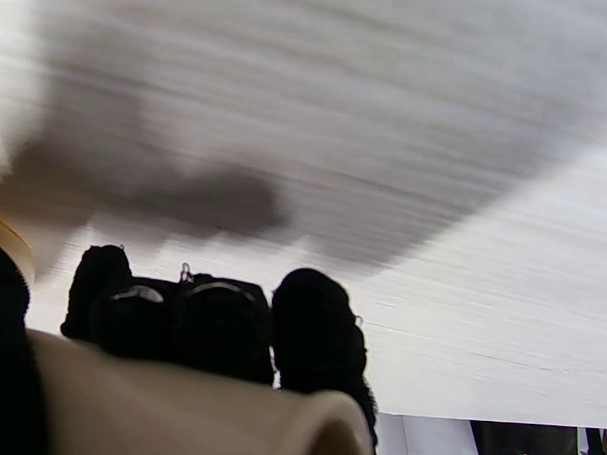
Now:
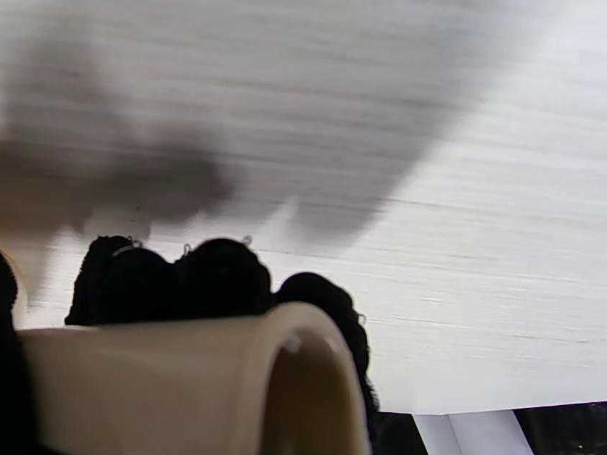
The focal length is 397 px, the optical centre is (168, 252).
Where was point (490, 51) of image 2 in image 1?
out of view
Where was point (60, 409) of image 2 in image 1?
on the gripper
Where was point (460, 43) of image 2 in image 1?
out of view
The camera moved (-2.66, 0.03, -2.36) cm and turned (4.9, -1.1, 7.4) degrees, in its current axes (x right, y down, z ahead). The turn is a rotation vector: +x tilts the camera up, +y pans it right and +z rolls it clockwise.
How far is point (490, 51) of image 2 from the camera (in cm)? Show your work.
Same point in image 1: out of view, so can't triangulate
Estimated depth: about 6.2 cm
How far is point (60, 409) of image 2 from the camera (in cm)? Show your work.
Same point in image 1: it moves with the camera, so can't triangulate
Estimated depth: about 6.2 cm
